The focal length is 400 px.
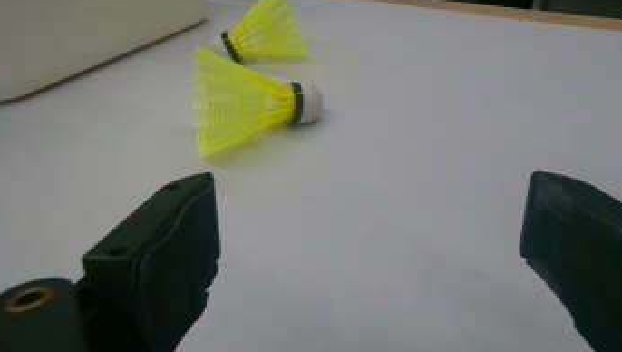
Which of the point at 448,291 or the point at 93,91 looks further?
the point at 93,91

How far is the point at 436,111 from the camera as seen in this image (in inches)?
10.26

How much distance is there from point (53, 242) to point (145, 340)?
6.57 inches

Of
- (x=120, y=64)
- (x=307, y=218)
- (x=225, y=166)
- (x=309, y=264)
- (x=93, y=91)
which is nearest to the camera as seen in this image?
(x=309, y=264)

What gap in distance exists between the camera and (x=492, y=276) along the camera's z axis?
16.0cm

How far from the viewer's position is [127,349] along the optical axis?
6.7 centimetres

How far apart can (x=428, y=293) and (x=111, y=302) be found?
12.5cm

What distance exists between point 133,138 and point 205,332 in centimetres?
16.2

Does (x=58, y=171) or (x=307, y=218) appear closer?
(x=307, y=218)

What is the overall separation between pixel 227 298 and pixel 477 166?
0.483ft

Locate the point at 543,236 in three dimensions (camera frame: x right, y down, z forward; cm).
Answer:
(5.4, 1.4, 8.8)

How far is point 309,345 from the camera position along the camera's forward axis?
0.15 meters

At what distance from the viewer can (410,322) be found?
0.15 meters

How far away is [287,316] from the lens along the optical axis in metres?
0.16

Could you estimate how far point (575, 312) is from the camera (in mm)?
79

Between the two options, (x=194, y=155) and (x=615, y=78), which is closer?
(x=194, y=155)

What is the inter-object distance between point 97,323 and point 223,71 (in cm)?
18.7

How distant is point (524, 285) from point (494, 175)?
0.229 feet

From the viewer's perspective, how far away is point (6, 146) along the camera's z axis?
0.28m

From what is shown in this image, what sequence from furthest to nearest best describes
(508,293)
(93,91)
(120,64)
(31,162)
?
(120,64)
(93,91)
(31,162)
(508,293)

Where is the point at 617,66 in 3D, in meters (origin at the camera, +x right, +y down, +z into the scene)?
(0.241, -0.086, 0.291)

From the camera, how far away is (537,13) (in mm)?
397

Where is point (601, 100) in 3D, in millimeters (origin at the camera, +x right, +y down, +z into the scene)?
(200, -52, 256)
